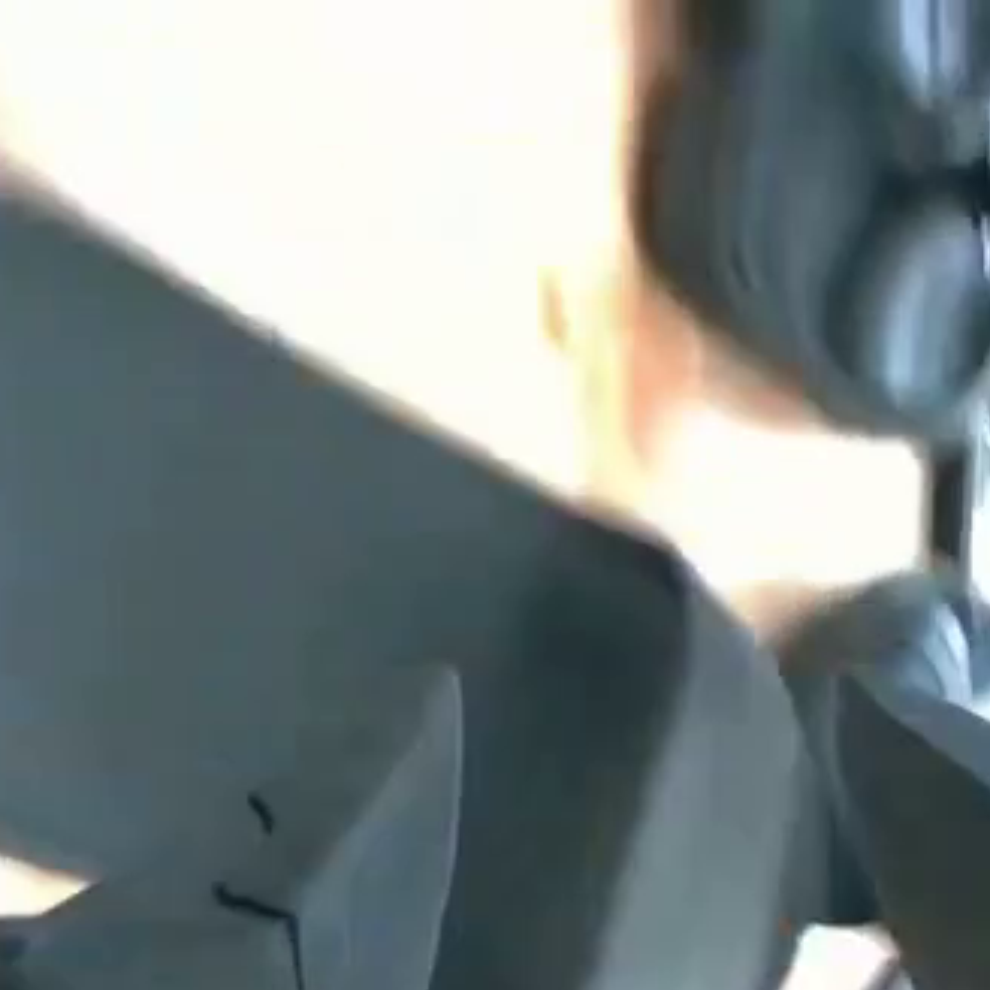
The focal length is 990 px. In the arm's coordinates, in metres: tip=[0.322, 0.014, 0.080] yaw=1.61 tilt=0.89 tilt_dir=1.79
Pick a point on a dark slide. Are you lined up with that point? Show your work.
Dark slide: at (37, 547)
Spot straight below the gripper: (220, 577)
Offset right in the picture ~ -0.030 m
Offset up in the picture ~ 0.010 m
Picture right, in the arm's axes = (cos(yaw), sin(yaw)) = (cos(1.61), sin(1.61)) = (-0.039, 0.999)
Picture up, in the arm's axes = (-sin(yaw), cos(yaw)) = (-0.999, -0.039)
Move = offset right * picture right + offset up * picture up = -0.030 * (-0.039, 0.999) + 0.010 * (-0.999, -0.039) = (-0.009, -0.030) m
New position = tip + move = (0.322, 0.014) + (-0.009, -0.030) = (0.313, -0.016) m
Length of the move = sqrt((-0.009)**2 + (-0.030)**2) = 0.031 m
Lined up (within 0.02 m)? 0.031 >= 0.02, so no
